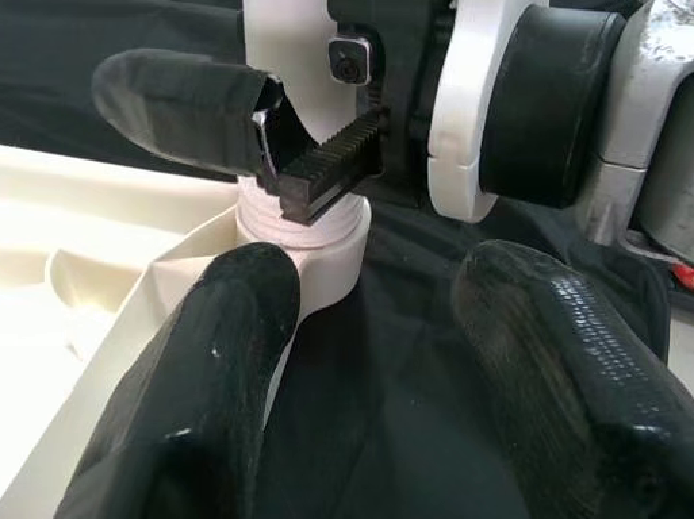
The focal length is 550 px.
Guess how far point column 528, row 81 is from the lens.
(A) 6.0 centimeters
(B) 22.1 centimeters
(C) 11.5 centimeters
C
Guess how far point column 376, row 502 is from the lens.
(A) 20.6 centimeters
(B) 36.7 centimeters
A
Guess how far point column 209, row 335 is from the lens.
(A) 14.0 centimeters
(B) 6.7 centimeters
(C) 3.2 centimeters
B
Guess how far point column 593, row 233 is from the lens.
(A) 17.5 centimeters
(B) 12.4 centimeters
B
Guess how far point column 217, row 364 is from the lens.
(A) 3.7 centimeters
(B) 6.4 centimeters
B
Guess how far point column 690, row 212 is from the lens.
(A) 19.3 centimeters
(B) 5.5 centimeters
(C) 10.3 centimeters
C
